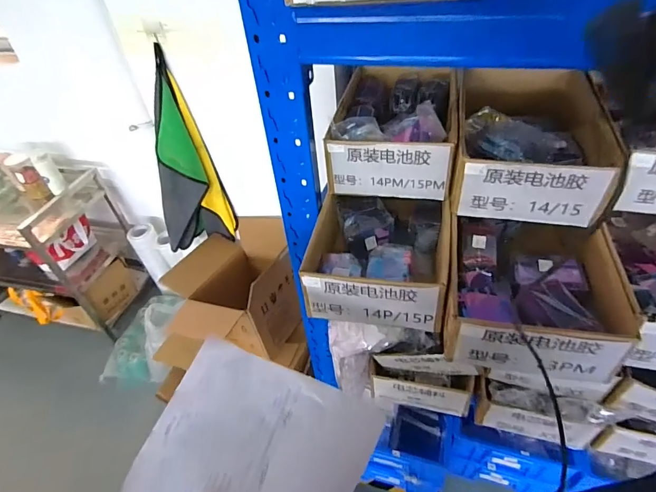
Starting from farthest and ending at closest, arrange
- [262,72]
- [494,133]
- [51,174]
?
[51,174] > [494,133] > [262,72]

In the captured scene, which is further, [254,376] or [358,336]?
[358,336]

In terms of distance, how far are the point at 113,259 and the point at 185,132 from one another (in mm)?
952

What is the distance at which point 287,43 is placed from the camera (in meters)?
0.513

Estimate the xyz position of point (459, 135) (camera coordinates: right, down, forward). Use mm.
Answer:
(218, -184, 653)

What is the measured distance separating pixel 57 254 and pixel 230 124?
0.908 meters

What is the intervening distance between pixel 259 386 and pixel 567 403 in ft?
2.203

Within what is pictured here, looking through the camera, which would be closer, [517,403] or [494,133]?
[494,133]

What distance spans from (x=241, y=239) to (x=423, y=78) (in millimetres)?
835

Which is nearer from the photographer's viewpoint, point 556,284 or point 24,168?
point 556,284

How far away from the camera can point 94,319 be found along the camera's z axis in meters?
1.786

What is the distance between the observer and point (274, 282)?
1235 mm

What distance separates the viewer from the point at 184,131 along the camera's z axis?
1.147m

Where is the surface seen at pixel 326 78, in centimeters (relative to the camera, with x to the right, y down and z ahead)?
(-0.3, -40.9, 95.9)

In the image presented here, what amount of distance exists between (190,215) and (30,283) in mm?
1296

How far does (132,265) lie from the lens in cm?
188.6

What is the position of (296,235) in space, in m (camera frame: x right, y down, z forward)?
(-0.059, -0.021, 0.750)

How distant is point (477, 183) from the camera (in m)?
0.622

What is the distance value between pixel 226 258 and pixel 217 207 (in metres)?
0.189

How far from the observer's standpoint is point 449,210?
67.5 centimetres

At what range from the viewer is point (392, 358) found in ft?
2.778

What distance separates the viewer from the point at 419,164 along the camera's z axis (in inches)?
26.01

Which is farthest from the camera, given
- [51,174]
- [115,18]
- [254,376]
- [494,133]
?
[51,174]
